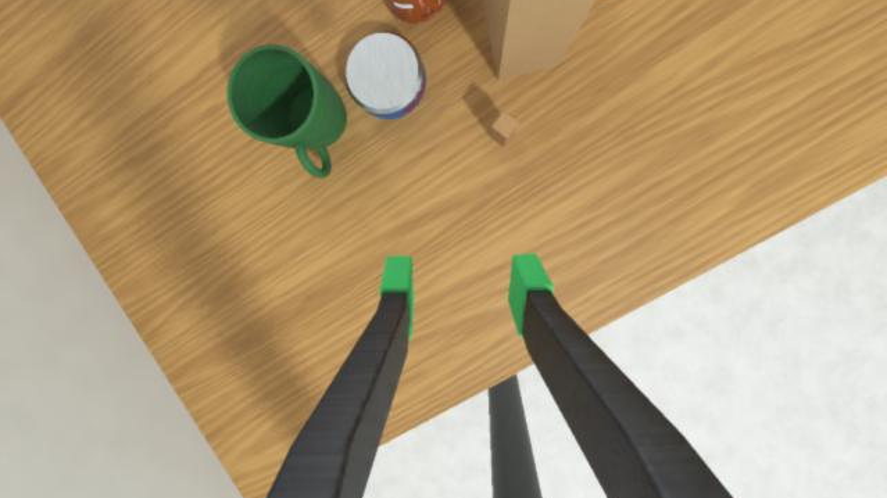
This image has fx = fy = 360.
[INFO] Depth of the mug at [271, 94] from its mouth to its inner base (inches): 4
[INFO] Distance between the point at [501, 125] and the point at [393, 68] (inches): 5
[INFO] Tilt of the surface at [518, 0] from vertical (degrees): 0
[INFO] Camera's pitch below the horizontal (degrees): 80
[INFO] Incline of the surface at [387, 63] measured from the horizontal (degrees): 0
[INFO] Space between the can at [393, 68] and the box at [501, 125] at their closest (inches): 3
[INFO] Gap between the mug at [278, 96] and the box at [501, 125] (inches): 6
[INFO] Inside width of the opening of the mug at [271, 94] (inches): 3
